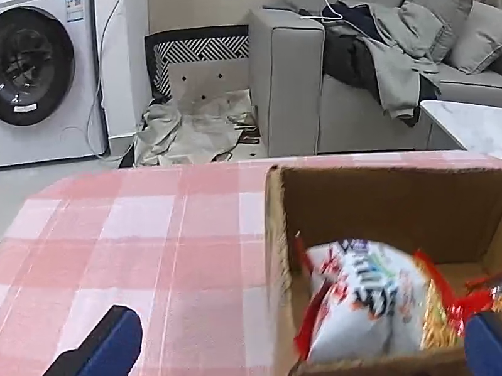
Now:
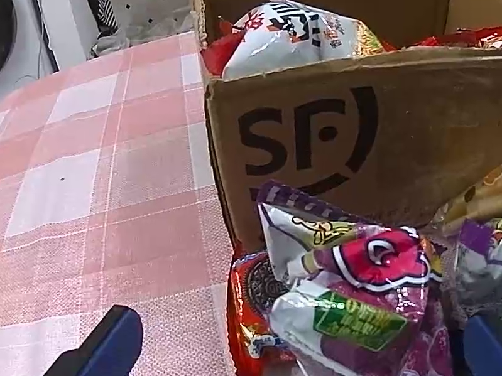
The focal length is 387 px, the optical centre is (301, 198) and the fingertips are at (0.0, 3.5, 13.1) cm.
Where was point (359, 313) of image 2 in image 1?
out of view
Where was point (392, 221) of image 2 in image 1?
out of view
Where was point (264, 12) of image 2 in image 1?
[349, 273]
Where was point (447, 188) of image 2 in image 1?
out of view
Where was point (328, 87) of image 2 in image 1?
[394, 372]
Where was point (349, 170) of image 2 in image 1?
out of view
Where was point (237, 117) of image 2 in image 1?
out of view
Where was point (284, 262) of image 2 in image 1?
out of view
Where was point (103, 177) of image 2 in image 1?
[157, 326]
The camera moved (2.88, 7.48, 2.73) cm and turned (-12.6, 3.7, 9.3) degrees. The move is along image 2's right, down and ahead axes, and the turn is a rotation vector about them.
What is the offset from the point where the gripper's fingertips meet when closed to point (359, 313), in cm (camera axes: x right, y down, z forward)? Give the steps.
Same point in image 1: out of view, so can't triangulate
Depth by eye ~ 10.1 cm
Right of the camera = (x - centre x) * depth / focal length = (359 - 301) * 10.1 / 387 = 1.5 cm
Down from the camera = (y - centre y) * depth / focal length = (313 - 198) * 10.1 / 387 = 3.0 cm
Offset = (right, down, depth) - fingertips = (1.5, 3.0, 10.1) - (0.0, 3.5, 13.1) = (1.5, -0.5, -3.0) cm
Would the fingertips close on that exact spot? maybe
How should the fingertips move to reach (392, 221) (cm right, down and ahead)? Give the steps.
Same point in image 1: out of view, so can't triangulate
Depth by eye ~ 20.8 cm
Right of the camera = (x - centre x) * depth / focal length = (392 - 301) * 20.8 / 387 = 4.9 cm
Down from the camera = (y - centre y) * depth / focal length = (221 - 198) * 20.8 / 387 = 1.2 cm
Offset = (right, down, depth) - fingertips = (4.9, 1.2, 20.8) - (0.0, 3.5, 13.1) = (4.9, -2.3, 7.7) cm
Would the fingertips close on that exact spot? no
